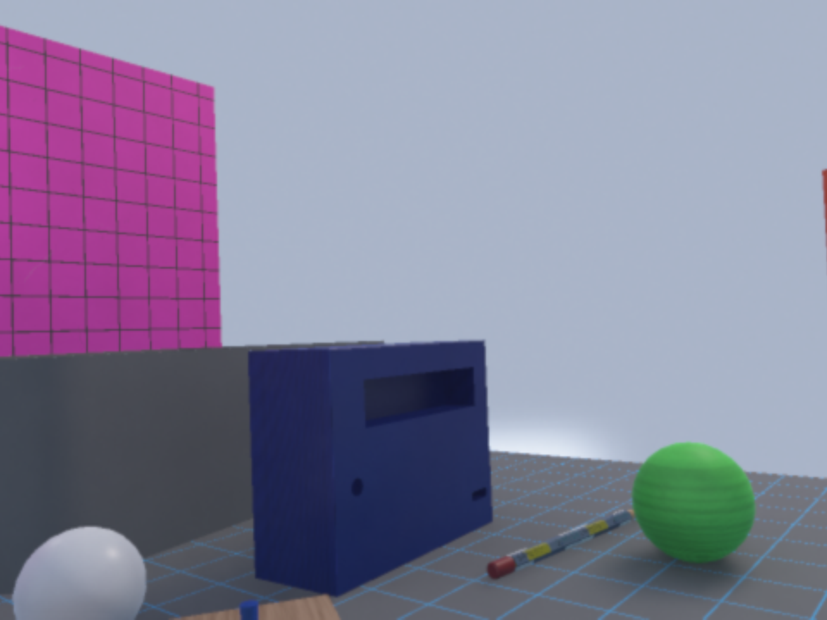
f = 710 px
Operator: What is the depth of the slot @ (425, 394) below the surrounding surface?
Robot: 2.1 cm
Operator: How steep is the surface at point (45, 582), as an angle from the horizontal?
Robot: 65°
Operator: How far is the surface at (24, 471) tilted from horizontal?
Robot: 90°
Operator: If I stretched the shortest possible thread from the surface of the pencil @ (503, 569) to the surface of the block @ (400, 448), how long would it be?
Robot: 4.6 cm
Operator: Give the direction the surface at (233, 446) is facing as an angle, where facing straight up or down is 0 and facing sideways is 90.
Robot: 90°
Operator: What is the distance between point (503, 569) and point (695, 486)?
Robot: 9.5 cm
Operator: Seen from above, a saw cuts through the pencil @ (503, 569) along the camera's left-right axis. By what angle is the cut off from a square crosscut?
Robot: 47°
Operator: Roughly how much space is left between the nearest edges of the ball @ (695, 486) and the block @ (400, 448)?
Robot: 9.5 cm
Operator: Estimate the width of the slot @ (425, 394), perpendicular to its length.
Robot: 2.3 cm
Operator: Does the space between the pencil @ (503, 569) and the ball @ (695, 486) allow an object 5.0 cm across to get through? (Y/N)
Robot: N
